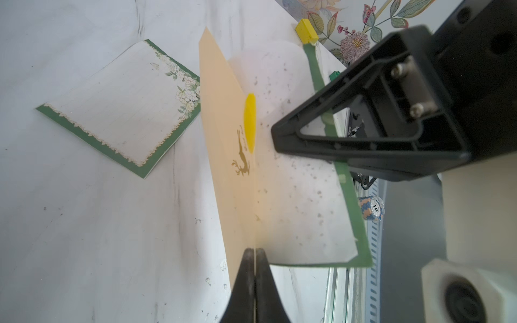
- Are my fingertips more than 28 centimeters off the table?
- no
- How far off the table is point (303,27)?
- 2.3 centimeters
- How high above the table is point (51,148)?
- 0.0 centimeters
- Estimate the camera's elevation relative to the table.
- 25.5 centimeters
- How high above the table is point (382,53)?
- 22.4 centimeters
